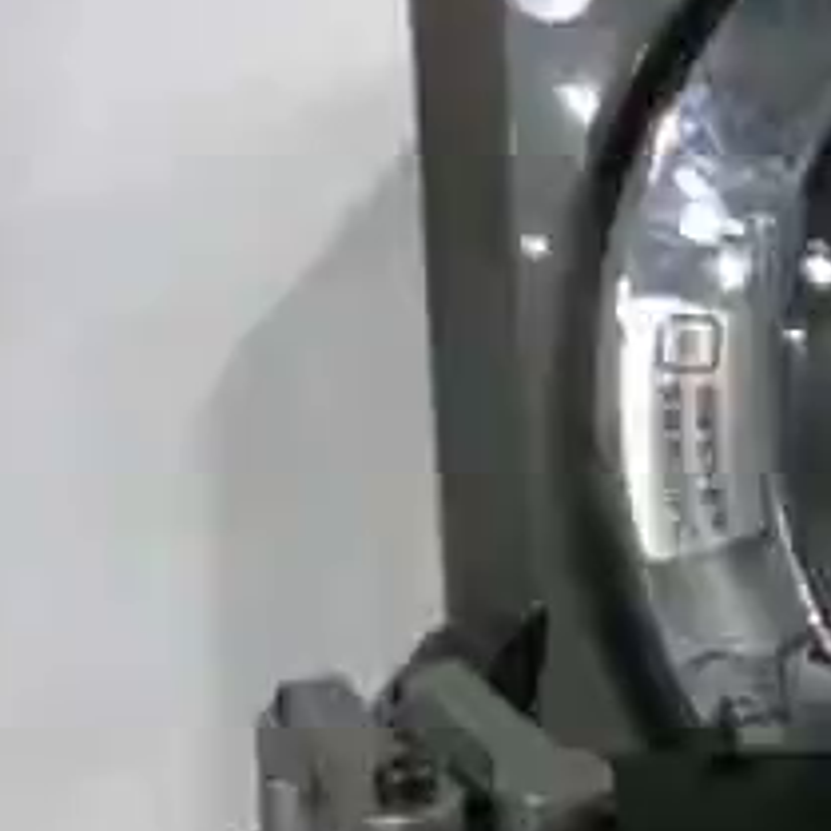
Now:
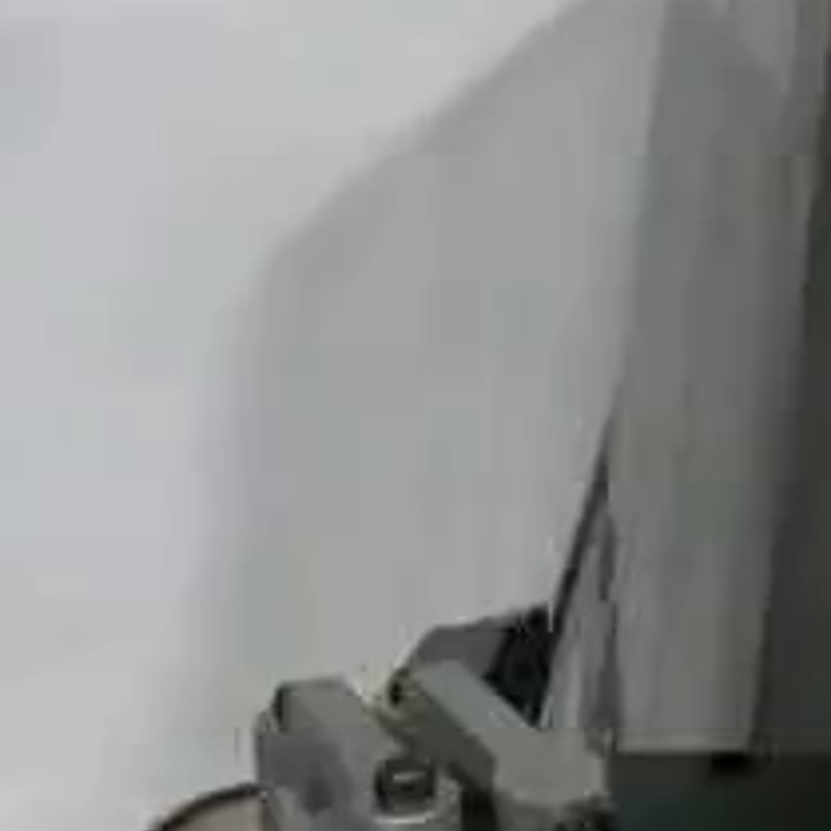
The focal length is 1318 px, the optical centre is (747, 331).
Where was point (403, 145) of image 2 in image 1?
[318, 265]
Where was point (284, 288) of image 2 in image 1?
[241, 408]
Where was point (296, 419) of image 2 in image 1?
[272, 517]
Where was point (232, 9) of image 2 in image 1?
[152, 184]
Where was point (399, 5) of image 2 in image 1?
[291, 148]
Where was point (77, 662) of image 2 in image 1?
[128, 761]
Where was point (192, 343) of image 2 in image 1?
[173, 471]
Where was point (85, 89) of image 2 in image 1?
[44, 277]
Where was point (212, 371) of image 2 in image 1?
[194, 491]
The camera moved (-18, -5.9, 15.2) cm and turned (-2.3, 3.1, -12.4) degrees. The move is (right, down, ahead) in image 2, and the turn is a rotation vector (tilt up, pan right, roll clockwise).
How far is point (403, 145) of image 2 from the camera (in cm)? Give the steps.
In image 1: (318, 265)
Lens distortion: small
Without the rotation = (318, 265) rotated by (2.3, -3.1, 12.4) degrees = (267, 110)
Parallax in x = 267 - 403 = -136 px
Pixels from centre = 267 - 747 = -480 px
Depth = (focal length * move right - pixels from centre * move ahead) / parallax = (1318 * (-18) - (-480) * 15.2) / (-136) = (-23724 - (-7296)) / (-136) = -16428 / (-136) = 120.8 cm
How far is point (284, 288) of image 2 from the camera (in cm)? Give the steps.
In image 1: (241, 408)
Lens distortion: small
Without the rotation = (241, 408) rotated by (2.3, -3.1, 12.4) degrees = (159, 236)
Parallax in x = 159 - 284 = -125 px
Pixels from centre = 159 - 747 = -588 px
Depth = (focal length * move right - pixels from centre * move ahead) / parallax = (1318 * (-18) - (-588) * 15.2) / (-125) = (-23724 - (-8937.6)) / (-125) = -14786.4 / (-125) = 118.3 cm
